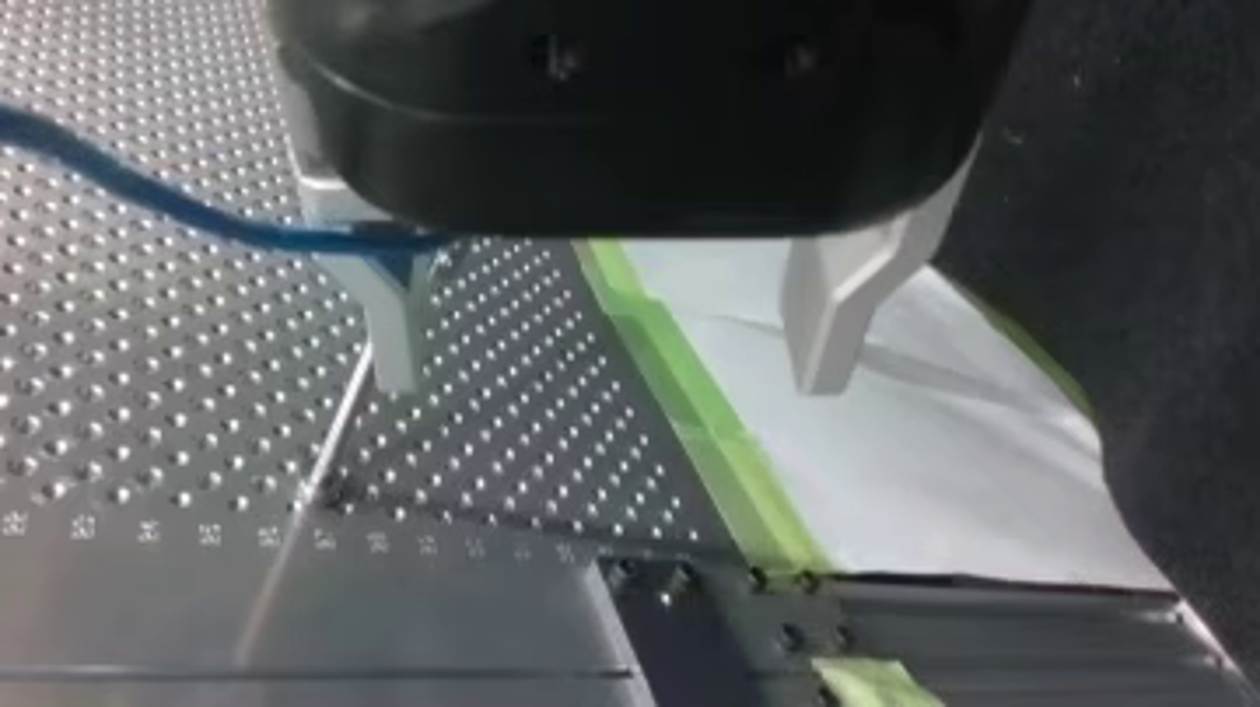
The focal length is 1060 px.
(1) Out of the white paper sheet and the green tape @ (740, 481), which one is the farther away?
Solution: white paper sheet
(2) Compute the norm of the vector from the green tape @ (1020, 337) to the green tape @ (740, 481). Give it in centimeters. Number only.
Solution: 45.9
